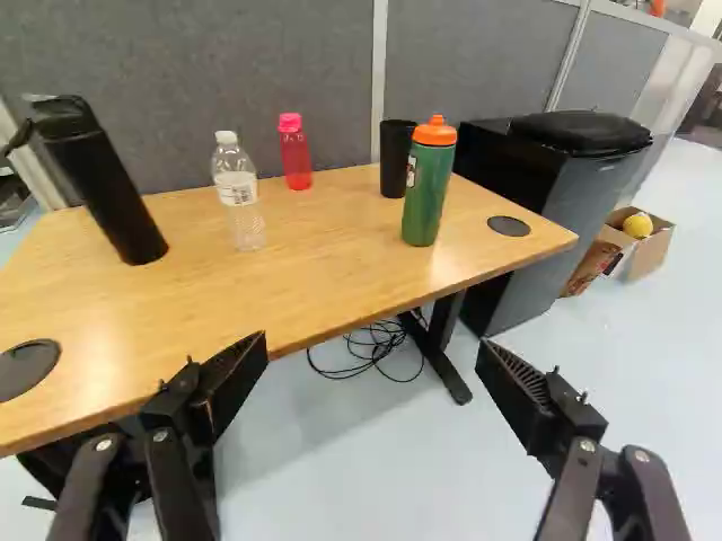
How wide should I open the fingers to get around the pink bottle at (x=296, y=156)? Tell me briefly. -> Width-wise, the pink bottle at (x=296, y=156) comes in at 0.067 meters.
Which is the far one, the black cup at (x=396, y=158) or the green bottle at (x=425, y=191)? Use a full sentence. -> Between the black cup at (x=396, y=158) and the green bottle at (x=425, y=191), the greater distance from the camera belongs to the black cup.
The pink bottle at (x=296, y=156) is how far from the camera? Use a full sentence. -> In this image, the depth of the pink bottle at (x=296, y=156) is roughly 0.672 meters.
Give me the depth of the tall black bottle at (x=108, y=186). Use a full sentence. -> From the lens, the tall black bottle at (x=108, y=186) is about 0.378 meters away.
